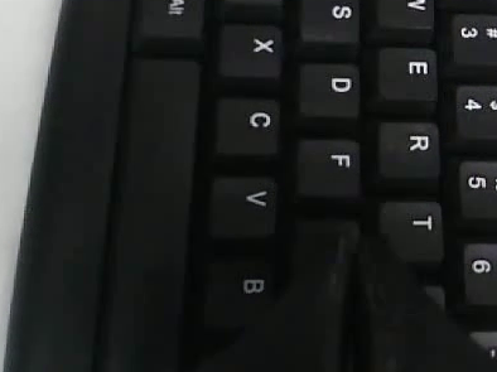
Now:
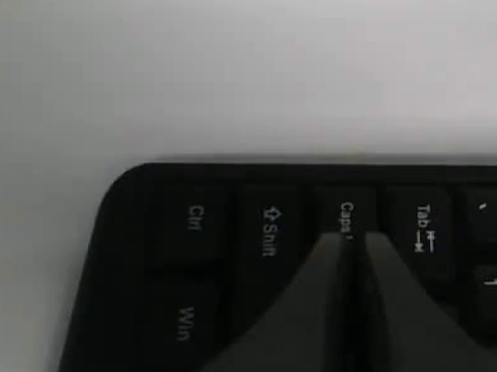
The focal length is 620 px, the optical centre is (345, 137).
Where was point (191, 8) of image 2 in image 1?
out of view
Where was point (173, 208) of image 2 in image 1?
out of view
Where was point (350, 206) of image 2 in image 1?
out of view
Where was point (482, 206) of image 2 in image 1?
out of view
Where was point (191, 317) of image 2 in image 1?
out of view
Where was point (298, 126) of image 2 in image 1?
out of view
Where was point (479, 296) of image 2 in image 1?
out of view
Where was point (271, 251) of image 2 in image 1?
out of view
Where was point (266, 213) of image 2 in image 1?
out of view
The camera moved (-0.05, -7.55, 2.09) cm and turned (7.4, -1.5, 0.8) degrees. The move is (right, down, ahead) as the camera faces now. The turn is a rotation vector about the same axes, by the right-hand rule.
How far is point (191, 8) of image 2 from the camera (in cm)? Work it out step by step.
Same point in image 1: out of view, so can't triangulate
Depth ≈ 19.4 cm
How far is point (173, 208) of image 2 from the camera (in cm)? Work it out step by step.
Same point in image 1: out of view, so can't triangulate
Depth ≈ 15.3 cm
